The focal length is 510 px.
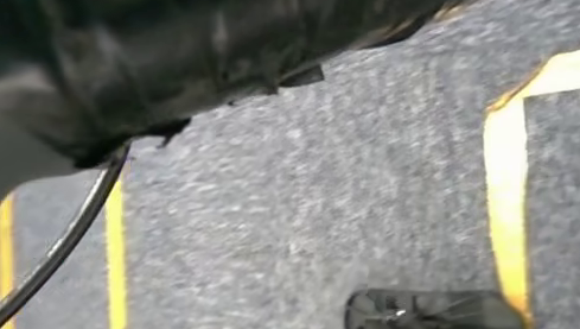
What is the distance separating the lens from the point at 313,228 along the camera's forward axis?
0.439 meters

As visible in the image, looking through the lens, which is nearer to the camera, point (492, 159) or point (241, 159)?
point (492, 159)

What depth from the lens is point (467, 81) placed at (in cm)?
35.2

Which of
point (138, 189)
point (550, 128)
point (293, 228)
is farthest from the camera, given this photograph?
point (138, 189)

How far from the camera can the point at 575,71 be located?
0.996 feet

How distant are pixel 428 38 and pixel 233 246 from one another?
0.883 ft

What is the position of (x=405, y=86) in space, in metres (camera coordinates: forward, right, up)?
(0.387, 0.089, 0.060)

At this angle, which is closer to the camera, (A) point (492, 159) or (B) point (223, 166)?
(A) point (492, 159)

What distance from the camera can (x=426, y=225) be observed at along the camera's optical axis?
0.368 metres

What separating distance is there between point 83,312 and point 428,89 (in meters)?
0.546

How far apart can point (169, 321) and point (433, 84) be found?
1.252ft

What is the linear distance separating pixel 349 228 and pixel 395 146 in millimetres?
77

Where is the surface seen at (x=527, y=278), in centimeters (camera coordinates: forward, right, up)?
(31.7, 15.3, -7.4)

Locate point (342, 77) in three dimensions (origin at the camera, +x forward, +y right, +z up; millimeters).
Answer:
(428, 45, 73)

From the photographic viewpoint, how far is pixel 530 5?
1.064 ft

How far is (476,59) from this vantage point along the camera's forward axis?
34.8cm

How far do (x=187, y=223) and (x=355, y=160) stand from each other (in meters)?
0.224

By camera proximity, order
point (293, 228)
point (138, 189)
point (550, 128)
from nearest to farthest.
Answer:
point (550, 128), point (293, 228), point (138, 189)

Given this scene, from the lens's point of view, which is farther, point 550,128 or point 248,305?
point 248,305

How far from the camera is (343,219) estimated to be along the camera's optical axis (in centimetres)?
41.9

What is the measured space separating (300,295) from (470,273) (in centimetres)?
15.7

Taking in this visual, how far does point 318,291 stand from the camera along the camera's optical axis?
0.431 m

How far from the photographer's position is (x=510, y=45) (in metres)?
0.332
